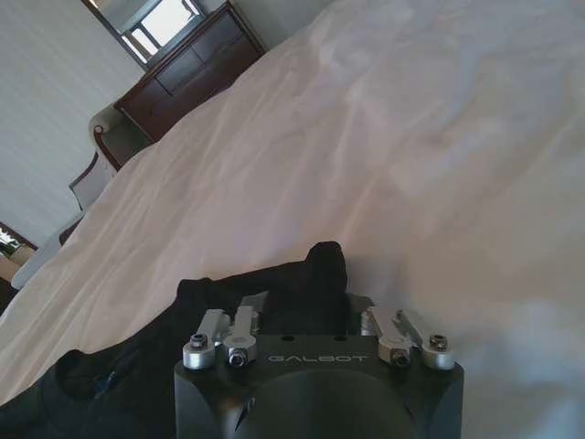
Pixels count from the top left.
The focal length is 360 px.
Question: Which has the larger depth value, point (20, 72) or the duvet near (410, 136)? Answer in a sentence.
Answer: Point (20, 72) sits farther back.

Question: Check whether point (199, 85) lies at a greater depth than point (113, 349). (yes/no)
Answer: Yes

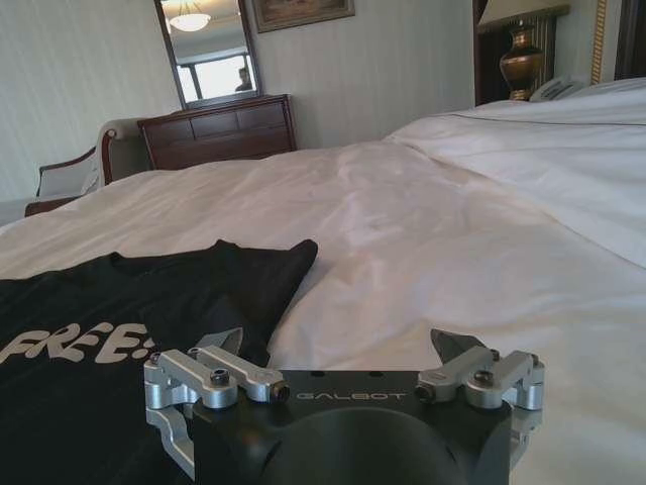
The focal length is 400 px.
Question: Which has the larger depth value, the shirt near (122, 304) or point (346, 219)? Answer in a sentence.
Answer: Point (346, 219) sits farther back.

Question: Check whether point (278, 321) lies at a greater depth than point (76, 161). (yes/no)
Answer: No

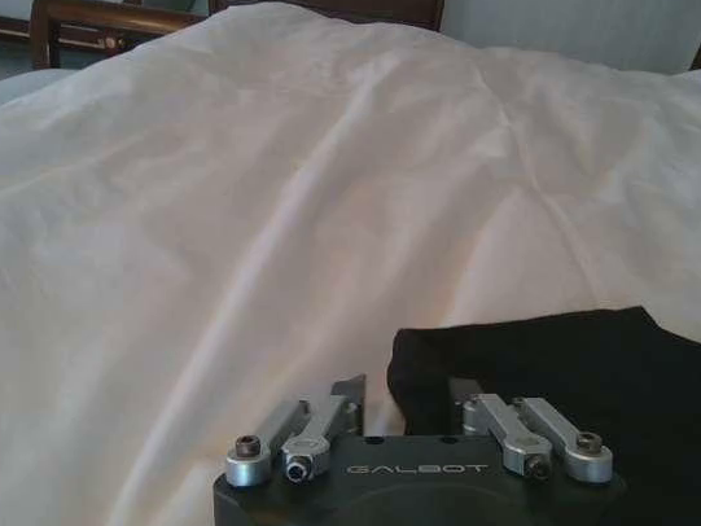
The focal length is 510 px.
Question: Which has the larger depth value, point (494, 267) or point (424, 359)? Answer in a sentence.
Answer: Point (494, 267) sits farther back.

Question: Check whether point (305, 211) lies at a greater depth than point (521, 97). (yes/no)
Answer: No

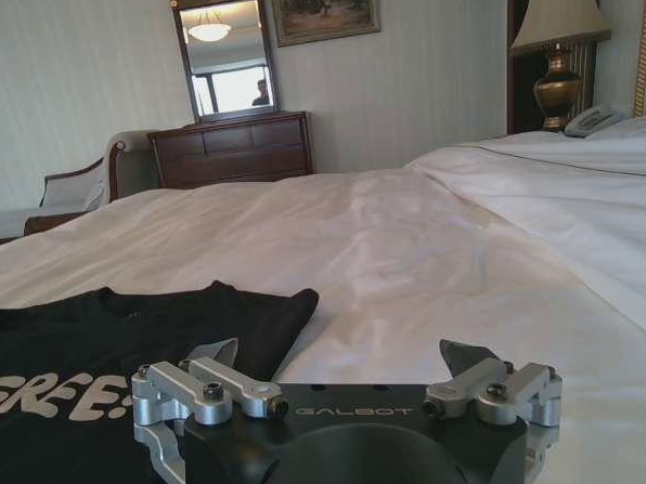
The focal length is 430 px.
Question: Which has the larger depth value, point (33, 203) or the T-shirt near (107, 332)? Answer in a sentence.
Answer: Point (33, 203) sits farther back.

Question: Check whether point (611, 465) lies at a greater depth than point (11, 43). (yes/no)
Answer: No

